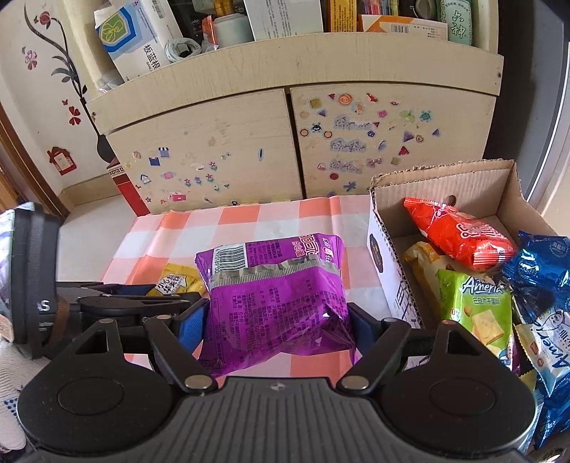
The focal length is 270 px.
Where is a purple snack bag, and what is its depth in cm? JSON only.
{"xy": [276, 293], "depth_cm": 12.1}
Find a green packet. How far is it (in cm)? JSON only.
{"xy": [473, 302], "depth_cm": 13.8}
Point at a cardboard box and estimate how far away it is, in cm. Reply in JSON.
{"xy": [485, 190], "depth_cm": 22.4}
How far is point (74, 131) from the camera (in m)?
0.784
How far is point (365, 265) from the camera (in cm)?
26.3
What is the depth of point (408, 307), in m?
0.168
